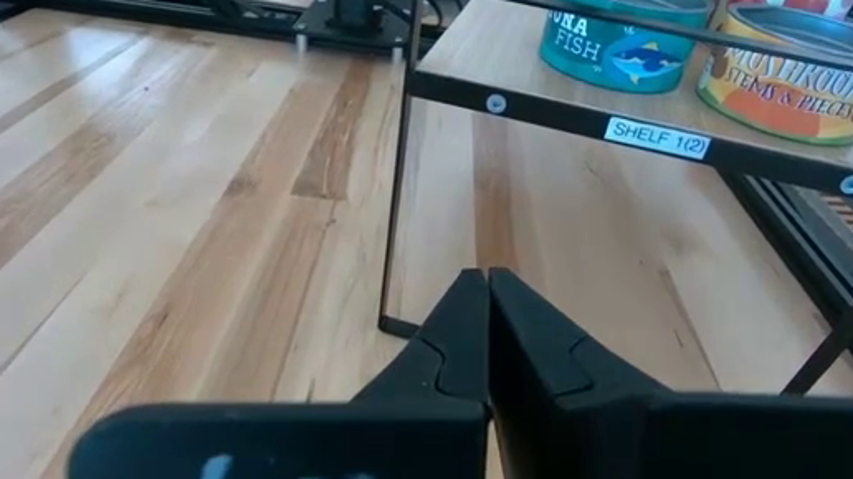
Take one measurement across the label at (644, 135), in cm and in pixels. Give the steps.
Real size ≈ 3.6 cm
Endpoints: (607, 127), (707, 150)
Apparent size = sqrt((707 - 607)^2 + (150 - 127)^2) = 103 px
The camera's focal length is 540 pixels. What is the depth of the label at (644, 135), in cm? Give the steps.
Depth = focal length * real size / apparent size = 540 * 3.6 / 103 = 18.9 cm
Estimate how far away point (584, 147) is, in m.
0.495
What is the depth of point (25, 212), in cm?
32.9
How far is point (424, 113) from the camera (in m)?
0.511
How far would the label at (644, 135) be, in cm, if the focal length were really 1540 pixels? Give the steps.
Depth = focal length * real size / apparent size = 1540 * 3.6 / 103 = 53.8 cm
